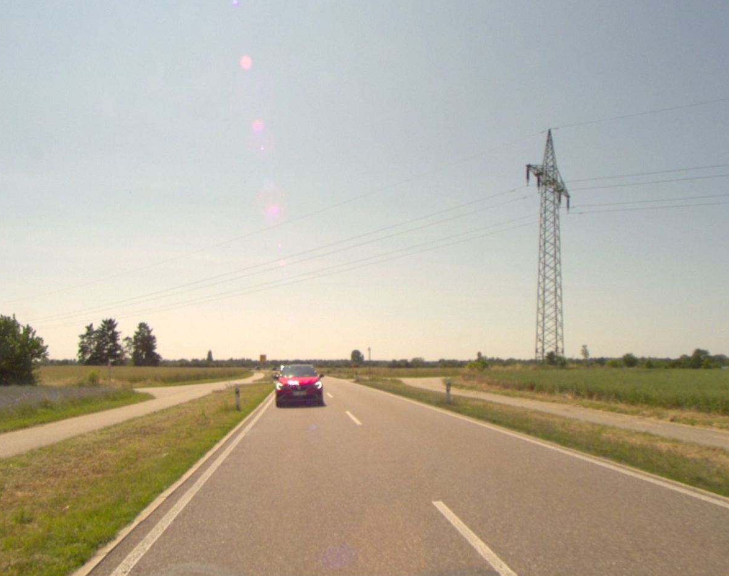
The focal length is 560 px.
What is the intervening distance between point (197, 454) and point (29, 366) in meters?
46.0

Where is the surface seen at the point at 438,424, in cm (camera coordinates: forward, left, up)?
(1419, -183, -352)

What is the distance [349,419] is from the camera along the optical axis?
15.9 m

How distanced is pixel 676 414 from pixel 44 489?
17.6 m

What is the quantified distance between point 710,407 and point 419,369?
52383 millimetres

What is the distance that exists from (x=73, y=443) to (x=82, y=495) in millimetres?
5723

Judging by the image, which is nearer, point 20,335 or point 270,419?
point 270,419

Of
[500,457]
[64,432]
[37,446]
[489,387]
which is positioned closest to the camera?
[500,457]

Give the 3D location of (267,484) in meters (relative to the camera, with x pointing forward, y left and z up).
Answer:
(7.41, 1.39, -2.74)

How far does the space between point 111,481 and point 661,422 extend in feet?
48.0

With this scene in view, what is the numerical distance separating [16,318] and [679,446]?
5192 centimetres

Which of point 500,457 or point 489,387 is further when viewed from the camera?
point 489,387

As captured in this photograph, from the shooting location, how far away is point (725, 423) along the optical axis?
15578 millimetres

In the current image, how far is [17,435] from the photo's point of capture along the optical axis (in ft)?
46.8

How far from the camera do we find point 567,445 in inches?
412

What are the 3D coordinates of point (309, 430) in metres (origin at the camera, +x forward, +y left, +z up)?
(13.69, 1.45, -3.59)

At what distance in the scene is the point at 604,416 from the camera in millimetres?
18314

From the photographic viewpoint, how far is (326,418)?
641 inches

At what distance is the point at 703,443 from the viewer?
12.5 m

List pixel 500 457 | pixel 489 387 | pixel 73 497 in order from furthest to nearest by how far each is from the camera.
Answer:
pixel 489 387
pixel 500 457
pixel 73 497

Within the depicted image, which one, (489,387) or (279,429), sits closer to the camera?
(279,429)

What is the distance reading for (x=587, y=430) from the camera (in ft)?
44.9

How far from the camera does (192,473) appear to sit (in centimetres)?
821
